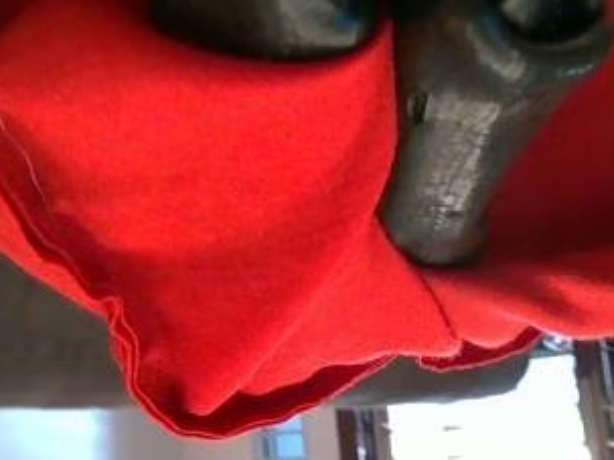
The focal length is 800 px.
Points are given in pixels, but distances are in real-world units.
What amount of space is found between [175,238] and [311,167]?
0.55 inches

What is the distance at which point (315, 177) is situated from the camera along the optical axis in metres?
0.064

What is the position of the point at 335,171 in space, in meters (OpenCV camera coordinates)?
(0.002, -0.005, 0.064)

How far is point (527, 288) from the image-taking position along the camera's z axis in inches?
3.60

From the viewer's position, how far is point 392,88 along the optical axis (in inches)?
2.54

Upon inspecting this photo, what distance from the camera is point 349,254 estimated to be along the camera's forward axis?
0.073 m

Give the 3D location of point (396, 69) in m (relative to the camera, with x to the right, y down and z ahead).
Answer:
(0.007, -0.012, 0.064)

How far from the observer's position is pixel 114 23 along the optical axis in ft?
0.203

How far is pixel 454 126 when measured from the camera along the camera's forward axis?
6.5cm

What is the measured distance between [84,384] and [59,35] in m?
0.589

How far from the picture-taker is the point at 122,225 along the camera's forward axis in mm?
69

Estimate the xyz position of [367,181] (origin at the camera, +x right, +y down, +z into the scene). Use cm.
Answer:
(0.5, -0.4, 6.7)

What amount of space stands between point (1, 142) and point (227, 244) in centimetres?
2.0

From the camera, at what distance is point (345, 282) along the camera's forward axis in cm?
7.8

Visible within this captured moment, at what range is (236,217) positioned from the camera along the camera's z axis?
67 mm
